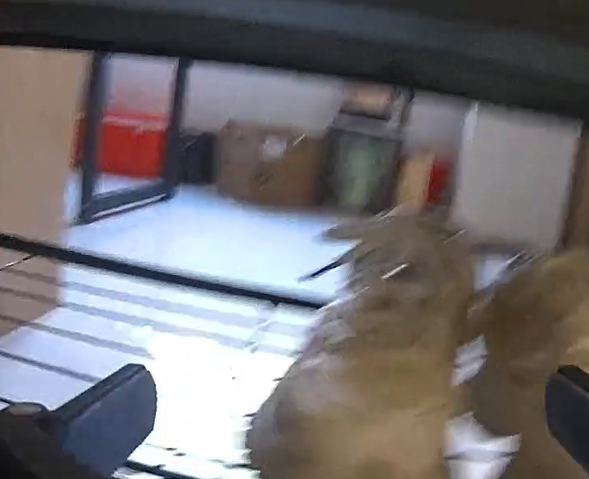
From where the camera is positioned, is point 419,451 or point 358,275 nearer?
point 419,451

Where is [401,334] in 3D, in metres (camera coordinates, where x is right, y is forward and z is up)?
(0.047, 0.264, -0.042)

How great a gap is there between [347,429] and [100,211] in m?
1.839

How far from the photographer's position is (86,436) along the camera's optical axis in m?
0.099

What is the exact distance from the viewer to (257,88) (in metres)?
3.029

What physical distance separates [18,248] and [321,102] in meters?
2.602

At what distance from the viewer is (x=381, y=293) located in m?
0.284

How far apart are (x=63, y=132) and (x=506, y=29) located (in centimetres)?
98.4

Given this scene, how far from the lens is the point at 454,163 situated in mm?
2875

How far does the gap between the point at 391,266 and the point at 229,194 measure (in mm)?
2685

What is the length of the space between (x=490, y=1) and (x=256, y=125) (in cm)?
275.7

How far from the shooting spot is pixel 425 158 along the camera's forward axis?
2.925 metres

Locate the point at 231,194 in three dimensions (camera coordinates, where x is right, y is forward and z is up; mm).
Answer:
(-304, 2930, 218)

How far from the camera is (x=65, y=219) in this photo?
109.3cm

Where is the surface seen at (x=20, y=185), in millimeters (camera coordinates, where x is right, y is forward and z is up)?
(-447, 921, 85)

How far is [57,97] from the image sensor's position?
3.208 feet

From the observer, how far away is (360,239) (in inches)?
12.37

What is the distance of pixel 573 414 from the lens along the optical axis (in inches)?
4.22

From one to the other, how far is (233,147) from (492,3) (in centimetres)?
284.9
